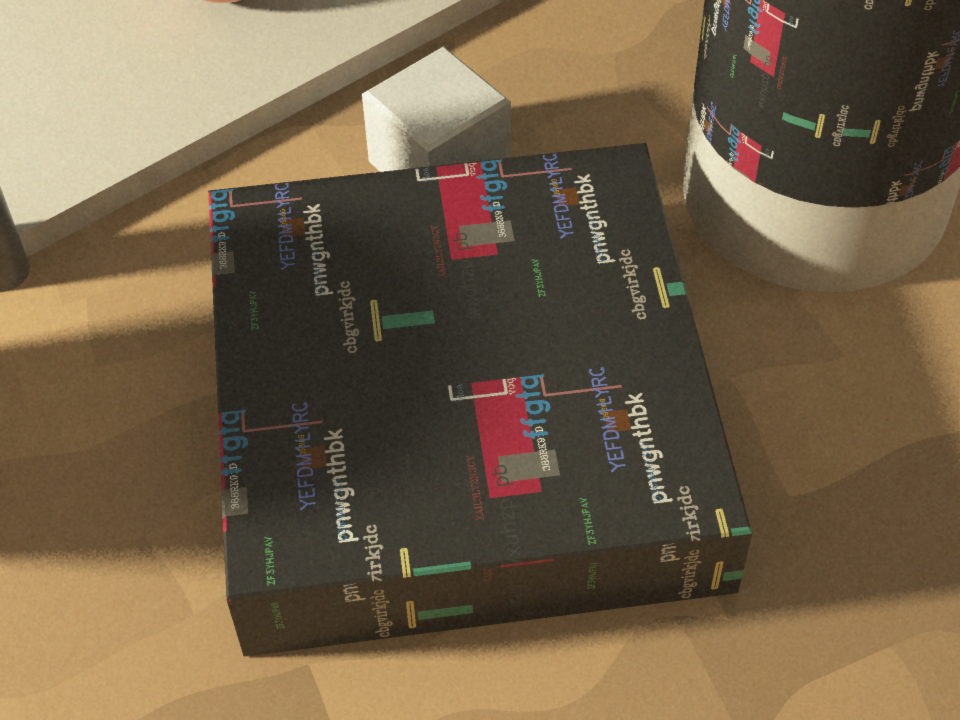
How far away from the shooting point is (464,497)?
424 millimetres

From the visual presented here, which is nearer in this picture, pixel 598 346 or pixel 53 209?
pixel 598 346

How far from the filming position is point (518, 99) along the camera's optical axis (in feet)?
1.840

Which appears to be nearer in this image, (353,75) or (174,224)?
(174,224)

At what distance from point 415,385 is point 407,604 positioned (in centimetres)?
6.2

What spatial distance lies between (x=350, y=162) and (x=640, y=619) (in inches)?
7.65

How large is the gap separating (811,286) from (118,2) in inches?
10.53

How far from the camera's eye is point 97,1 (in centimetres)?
57.8

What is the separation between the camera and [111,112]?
0.545 metres

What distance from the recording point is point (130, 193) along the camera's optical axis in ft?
1.747

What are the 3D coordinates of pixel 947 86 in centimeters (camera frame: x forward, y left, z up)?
(44.1, -12.9, 7.5)

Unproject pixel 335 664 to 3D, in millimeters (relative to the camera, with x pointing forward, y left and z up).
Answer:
(434, 39, -82)

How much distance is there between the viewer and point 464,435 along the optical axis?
1.431ft

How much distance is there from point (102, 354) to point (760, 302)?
206 mm

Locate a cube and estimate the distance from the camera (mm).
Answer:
[435, 116], 509 mm

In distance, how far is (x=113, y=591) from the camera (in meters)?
0.448

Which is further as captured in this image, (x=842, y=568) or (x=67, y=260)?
(x=67, y=260)

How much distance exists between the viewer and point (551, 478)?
428 millimetres
